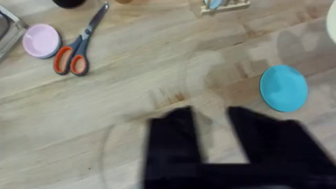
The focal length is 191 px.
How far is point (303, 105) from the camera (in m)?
0.460
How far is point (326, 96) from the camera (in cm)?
46.6
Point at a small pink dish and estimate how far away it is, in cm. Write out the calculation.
Pixel: (41, 40)
Endpoints: (26, 30), (57, 51)
Span in pixels = sqrt((57 - 26)**2 + (51 - 30)**2) = 37 px
Actual span ~ 8.6 cm
Distance = focal length * actual span / span in pixels = 191 * 8.6 / 37 = 44.4 cm
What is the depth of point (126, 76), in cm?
45.2
